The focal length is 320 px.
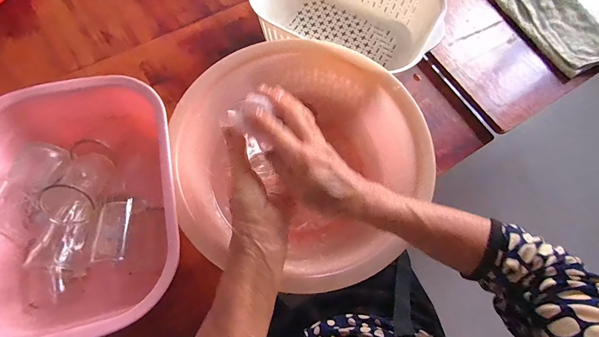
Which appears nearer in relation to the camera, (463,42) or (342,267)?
(342,267)

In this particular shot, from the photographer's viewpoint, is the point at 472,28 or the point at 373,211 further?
the point at 472,28

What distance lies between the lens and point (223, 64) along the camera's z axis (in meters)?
0.43

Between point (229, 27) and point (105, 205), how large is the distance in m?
0.39

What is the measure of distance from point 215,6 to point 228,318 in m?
0.55

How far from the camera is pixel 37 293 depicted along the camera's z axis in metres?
0.38

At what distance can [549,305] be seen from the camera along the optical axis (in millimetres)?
258

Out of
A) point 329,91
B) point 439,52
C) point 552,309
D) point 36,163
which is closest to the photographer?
point 552,309

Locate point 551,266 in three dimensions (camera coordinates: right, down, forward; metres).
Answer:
(0.222, 0.087, 0.278)

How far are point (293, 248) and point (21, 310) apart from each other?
1.088ft

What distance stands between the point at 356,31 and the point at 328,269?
17.49 inches

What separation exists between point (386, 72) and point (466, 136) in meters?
0.20

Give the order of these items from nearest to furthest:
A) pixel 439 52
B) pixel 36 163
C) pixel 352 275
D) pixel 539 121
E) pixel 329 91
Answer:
pixel 352 275 < pixel 36 163 < pixel 329 91 < pixel 439 52 < pixel 539 121

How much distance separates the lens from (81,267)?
375 millimetres

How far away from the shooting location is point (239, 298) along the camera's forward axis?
0.28m

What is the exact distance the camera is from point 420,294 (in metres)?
0.54

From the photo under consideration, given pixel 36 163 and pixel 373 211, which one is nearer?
pixel 373 211

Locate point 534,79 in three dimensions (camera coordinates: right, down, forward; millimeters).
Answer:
(415, -157, 558)

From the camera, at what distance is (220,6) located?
59.9 cm

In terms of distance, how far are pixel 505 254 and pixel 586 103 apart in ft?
5.14

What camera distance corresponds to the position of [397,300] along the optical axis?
19.06 inches

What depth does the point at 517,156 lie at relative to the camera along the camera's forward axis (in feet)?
4.90

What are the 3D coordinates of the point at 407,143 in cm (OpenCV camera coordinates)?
(14.6, -3.4, 42.6)
